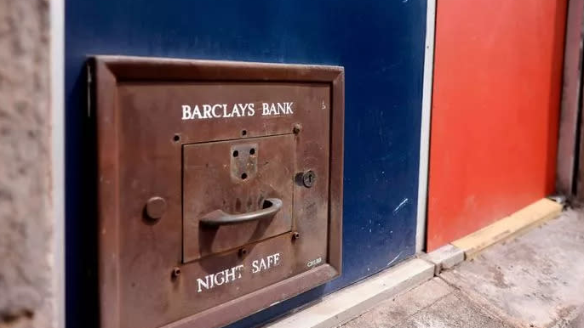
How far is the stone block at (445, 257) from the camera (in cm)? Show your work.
Opposite edges: (432, 264), (462, 250)
Physical size ≈ 10.6 cm
Apparent size = √((462 - 432)² + (264 - 250)²) = 33 px
Focal length ≈ 410 px
Depth = focal length × physical size / apparent size = 410 × 10.6 / 33 = 131.7 cm
